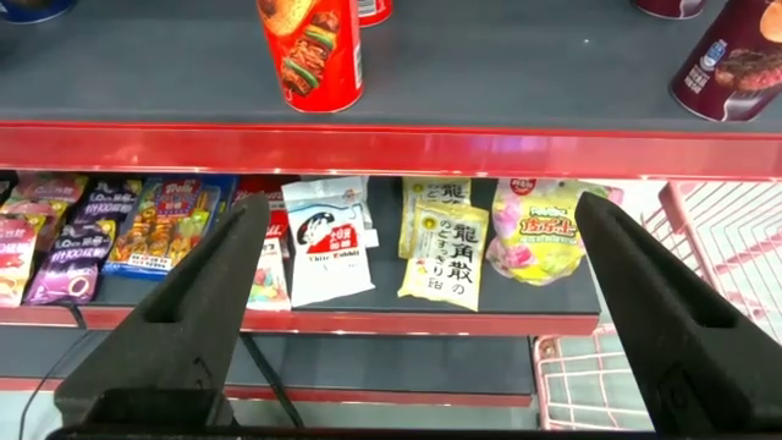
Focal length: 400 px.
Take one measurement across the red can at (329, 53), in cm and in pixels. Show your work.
Actual size ≈ 6.1 cm
Edge pixels: (272, 57), (360, 52)
Size in pixels = √((360 - 272)² + (57 - 52)²) = 88 px
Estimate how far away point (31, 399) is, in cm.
101.2
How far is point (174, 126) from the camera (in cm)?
31.4
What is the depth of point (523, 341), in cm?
104.3
